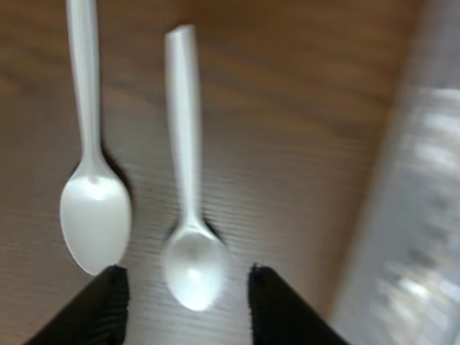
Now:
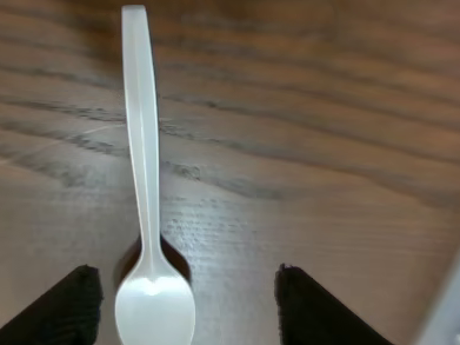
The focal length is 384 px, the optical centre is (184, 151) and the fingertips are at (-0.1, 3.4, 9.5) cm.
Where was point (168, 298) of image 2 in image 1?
[106, 200]
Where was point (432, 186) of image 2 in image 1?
[338, 116]
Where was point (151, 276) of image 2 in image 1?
[90, 175]
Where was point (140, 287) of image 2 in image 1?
[82, 187]
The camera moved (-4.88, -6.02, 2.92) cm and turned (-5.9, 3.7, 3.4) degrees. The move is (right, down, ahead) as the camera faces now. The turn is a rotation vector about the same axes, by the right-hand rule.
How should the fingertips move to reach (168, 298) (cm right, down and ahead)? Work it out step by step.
In image 1: (106, 200)
Lens distortion: small
With the camera's turn undone = (106, 200) rotated by (5.9, -3.7, -3.4) degrees = (82, 166)
Shift in y = 166 - 298 = -132 px
Pixels from centre = 166 - 151 = 15 px
Depth = (focal length * move down - pixels from centre * move ahead) / shift = (384 * (-6.02) - 15 * 2.92) / (-132) = (-2311.68 - 43.8) / (-132) = -2355.48 / (-132) = 17.8 cm
Right of the camera = (x - centre x) * depth / focal length = (168 - 184) * 17.8 / 384 = -0.7 cm
Down from the camera = (y - centre y) * depth / focal length = (298 - 151) * 17.8 / 384 = 6.8 cm
From the fingertips = (right, down, depth) - fingertips = (-0.7, 6.8, 17.8) - (-0.1, 3.4, 9.5) = (-0.6, 3.4, 8.3) cm
Between the fingers? no
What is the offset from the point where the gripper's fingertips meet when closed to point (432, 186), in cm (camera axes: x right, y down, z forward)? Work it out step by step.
In image 1: (338, 116)
Lens distortion: small
With the camera's turn undone = (338, 116) rotated by (5.9, -3.7, -3.4) degrees = (309, 69)
Shift in x = 309 - 432 = -123 px
Pixels from centre = 309 - 184 = 125 px
Depth = (focal length * move right - pixels from centre * move ahead) / shift = (384 * (-4.88) - 125 * 2.92) / (-123) = (-1873.92 - 365) / (-123) = -2238.92 / (-123) = 18.2 cm
Right of the camera: about 11.9 cm
Down from the camera: about 1.7 cm
From the fingertips = (right, down, depth) - fingertips = (11.9, 1.7, 18.2) - (-0.1, 3.4, 9.5) = (12.0, -1.7, 8.7) cm
Between the fingers? no
